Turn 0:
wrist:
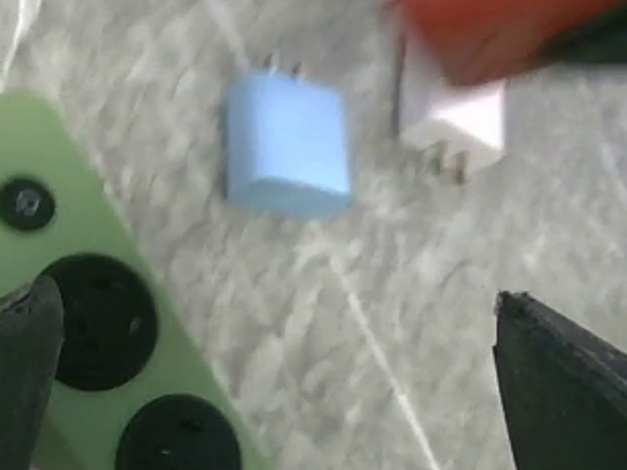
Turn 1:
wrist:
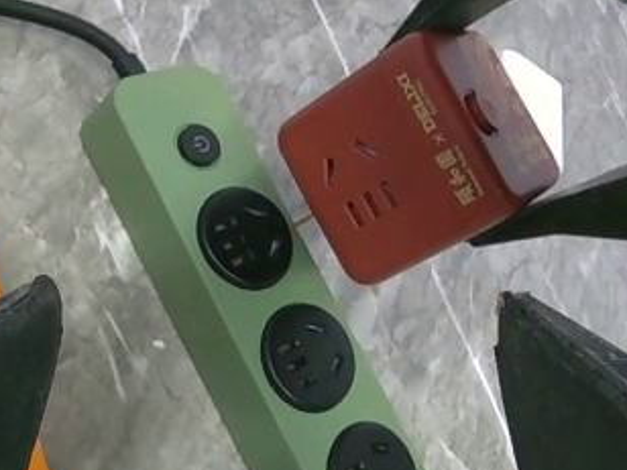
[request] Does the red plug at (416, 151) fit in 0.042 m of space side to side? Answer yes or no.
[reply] No
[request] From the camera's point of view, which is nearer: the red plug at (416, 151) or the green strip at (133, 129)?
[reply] The red plug
